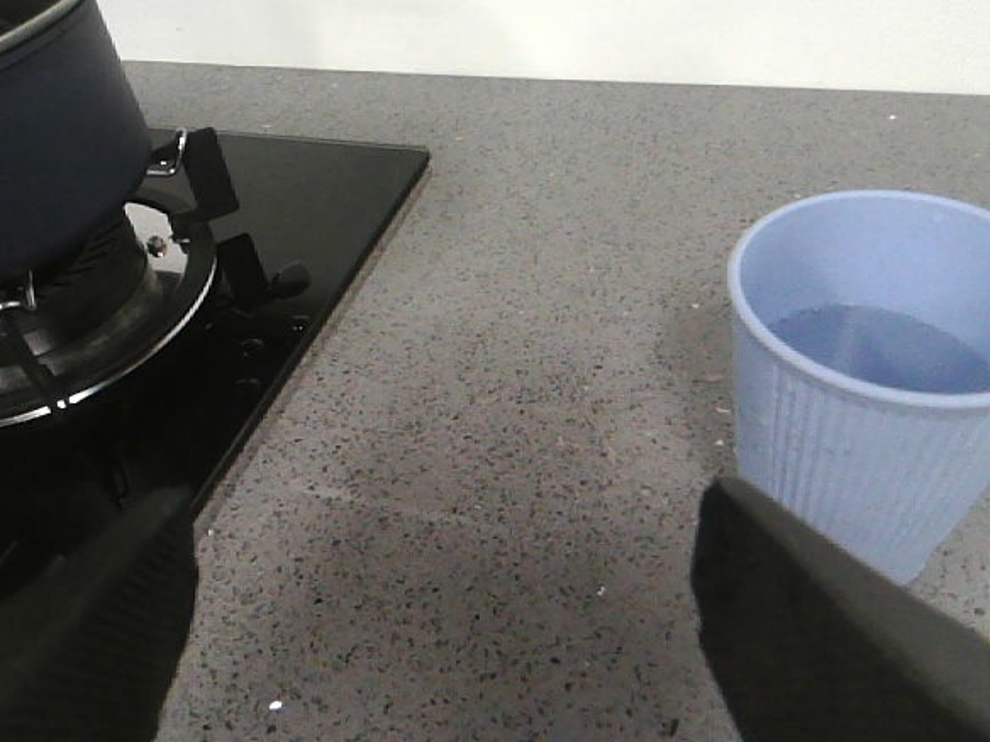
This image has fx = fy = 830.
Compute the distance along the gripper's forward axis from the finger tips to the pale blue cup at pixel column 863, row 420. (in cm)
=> Still 7.3 centimetres.
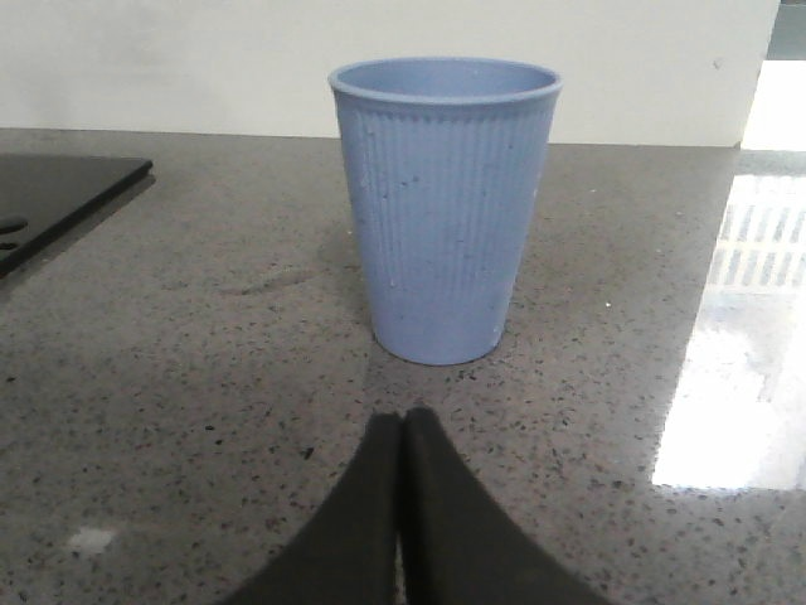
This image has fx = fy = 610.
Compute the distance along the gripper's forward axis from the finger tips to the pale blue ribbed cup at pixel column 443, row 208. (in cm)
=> Still 10.6 centimetres.
